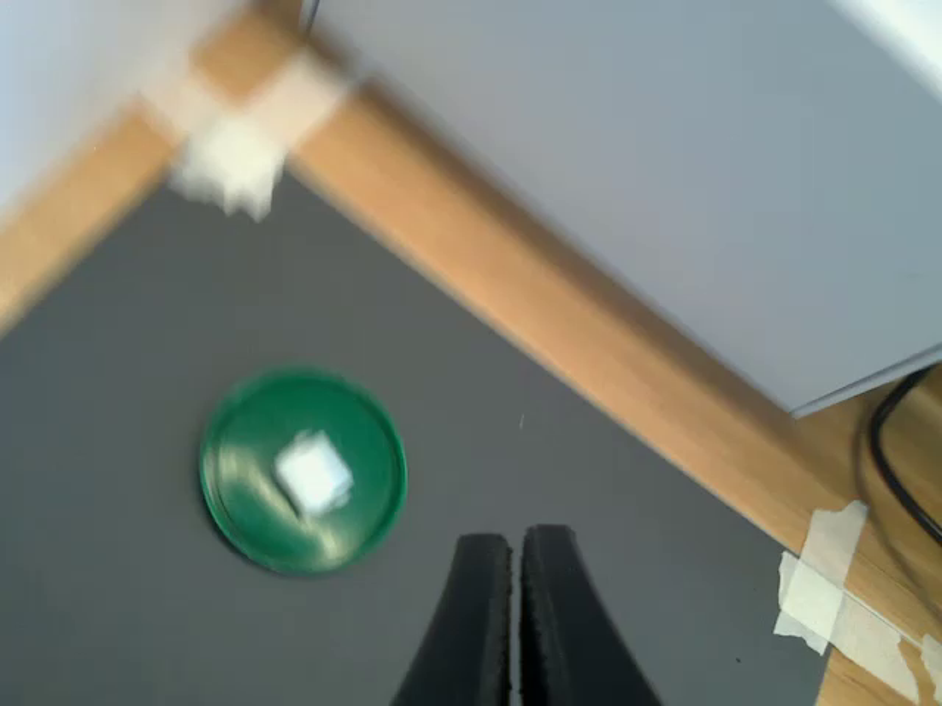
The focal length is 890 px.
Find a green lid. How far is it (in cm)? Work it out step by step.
Position in the image: (280, 408)
Endpoints: (200, 470), (405, 470)
Size in pixels = 405 − 200 = 205 px
Physical size ≈ 8.6 cm
Distance from the camera = focal length × physical size / size in pixels = 890 × 8.6 / 205 = 37.3 cm
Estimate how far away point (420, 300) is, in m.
0.43
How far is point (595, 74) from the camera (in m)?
0.39
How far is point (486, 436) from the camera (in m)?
0.42
